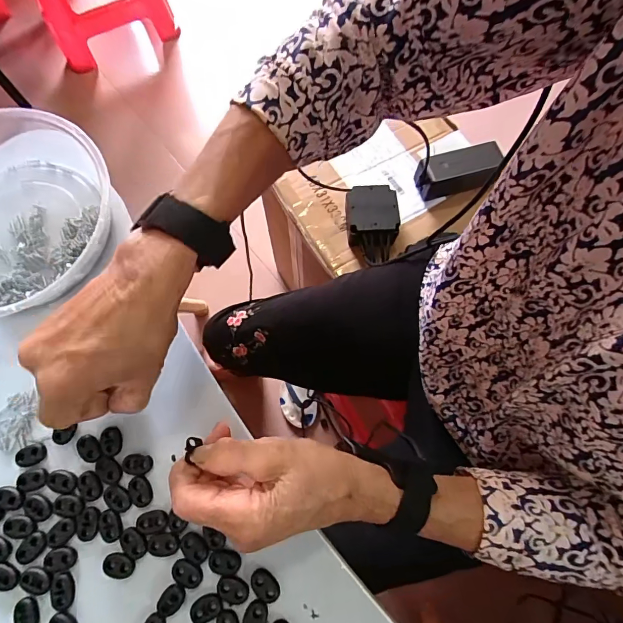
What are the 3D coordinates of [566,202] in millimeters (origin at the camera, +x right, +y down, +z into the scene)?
(168, -72, 262)

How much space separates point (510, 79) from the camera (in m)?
0.27

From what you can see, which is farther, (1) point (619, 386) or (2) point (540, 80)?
(2) point (540, 80)

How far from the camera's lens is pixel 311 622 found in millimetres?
267

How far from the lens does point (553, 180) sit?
10.18 inches

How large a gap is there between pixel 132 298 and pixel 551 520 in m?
0.32

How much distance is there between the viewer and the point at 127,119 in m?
1.48

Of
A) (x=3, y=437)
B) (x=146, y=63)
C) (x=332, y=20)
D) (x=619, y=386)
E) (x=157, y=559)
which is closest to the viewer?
(x=619, y=386)

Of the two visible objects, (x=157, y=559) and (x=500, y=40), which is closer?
(x=500, y=40)

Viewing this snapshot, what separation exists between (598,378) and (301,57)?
0.878ft

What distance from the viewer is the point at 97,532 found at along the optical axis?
0.937ft

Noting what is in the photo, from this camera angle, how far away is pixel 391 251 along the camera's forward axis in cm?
62.7

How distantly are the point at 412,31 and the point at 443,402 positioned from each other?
31.8 cm

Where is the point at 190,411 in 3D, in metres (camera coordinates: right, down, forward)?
(-0.096, 0.079, 0.315)

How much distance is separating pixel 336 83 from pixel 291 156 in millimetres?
53

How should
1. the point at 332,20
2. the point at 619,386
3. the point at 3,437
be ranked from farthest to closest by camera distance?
the point at 3,437
the point at 332,20
the point at 619,386

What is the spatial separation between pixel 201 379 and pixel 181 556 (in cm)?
12.5

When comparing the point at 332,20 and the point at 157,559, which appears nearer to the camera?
the point at 332,20

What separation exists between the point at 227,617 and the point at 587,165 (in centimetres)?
37.3

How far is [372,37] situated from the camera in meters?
0.25

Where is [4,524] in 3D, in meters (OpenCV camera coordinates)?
(-0.222, 0.154, 0.288)

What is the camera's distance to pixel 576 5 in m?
0.20

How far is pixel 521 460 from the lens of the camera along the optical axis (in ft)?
1.17
